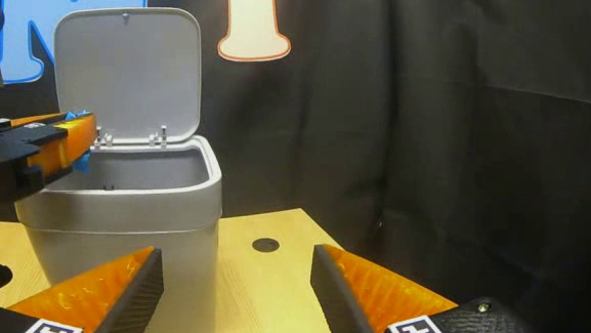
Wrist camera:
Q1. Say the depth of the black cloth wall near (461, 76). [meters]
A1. Somewhere near 0.647 m.

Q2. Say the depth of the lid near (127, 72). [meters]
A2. Somewhere near 0.360 m.

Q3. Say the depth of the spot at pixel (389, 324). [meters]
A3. Somewhere near 0.092 m.

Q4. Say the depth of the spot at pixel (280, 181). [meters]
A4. Somewhere near 0.786 m.

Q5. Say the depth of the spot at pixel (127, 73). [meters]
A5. Somewhere near 0.361 m.

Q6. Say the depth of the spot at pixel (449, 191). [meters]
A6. Somewhere near 0.741 m.

